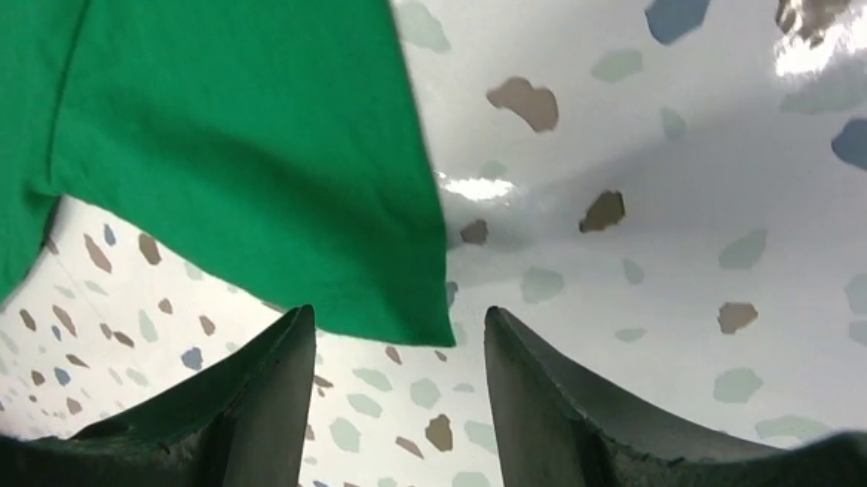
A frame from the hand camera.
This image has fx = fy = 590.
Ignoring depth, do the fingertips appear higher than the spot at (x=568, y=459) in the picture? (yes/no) Yes
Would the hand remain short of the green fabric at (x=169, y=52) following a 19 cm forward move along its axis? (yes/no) No
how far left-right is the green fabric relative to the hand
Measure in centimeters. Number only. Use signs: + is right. -7.6
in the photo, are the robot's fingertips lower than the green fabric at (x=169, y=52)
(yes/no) Yes
